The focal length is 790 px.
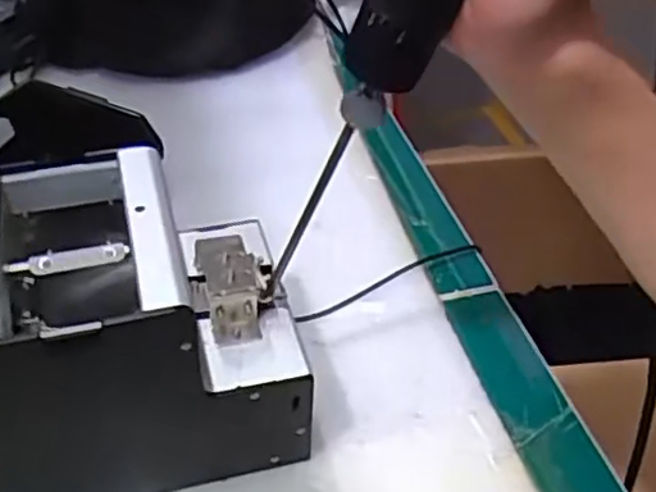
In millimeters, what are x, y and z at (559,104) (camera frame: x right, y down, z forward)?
(88, -54, 302)

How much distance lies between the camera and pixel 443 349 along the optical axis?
0.502m

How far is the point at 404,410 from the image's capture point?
18.46 inches

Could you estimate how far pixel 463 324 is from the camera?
529 mm

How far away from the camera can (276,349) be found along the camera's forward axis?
0.408 m

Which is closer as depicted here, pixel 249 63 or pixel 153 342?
pixel 153 342

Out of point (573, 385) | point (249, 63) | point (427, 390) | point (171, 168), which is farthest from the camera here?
point (573, 385)

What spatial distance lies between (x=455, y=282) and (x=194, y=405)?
0.786 feet

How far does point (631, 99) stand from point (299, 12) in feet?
1.657

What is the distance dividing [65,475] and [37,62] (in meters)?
0.482

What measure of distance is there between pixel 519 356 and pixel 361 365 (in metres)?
0.104

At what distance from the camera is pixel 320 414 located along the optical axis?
1.517ft

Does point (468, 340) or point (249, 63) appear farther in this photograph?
point (249, 63)

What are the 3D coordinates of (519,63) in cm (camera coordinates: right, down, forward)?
(6.8, -6.5, 28.3)

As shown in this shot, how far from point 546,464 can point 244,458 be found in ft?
0.557

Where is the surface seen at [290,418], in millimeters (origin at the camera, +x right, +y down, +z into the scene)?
(-20, 89, 411)

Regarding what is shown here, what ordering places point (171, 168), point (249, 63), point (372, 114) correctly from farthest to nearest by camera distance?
point (249, 63)
point (171, 168)
point (372, 114)

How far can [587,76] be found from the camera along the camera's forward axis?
11.57 inches

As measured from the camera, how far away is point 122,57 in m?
0.719

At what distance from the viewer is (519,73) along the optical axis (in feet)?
0.939

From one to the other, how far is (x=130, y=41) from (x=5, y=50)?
0.133 metres

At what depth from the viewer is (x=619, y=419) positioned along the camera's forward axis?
0.878 metres
